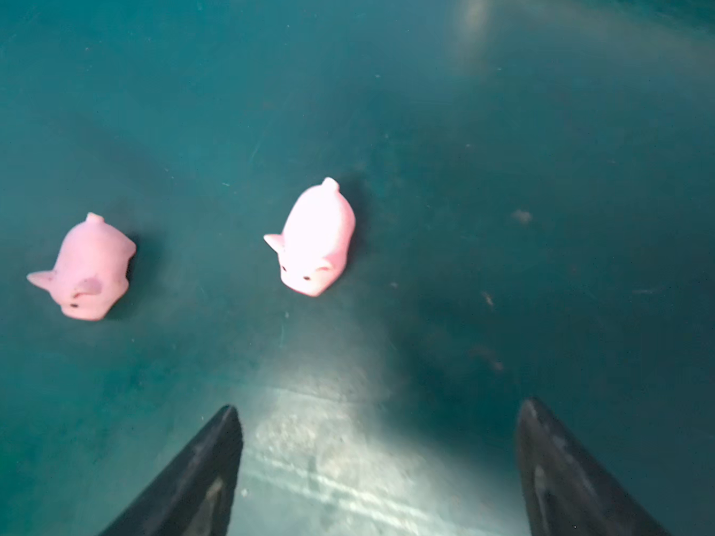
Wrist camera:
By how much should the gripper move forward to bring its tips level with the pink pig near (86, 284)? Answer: 0.080 m
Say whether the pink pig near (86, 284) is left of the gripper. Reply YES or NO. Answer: YES
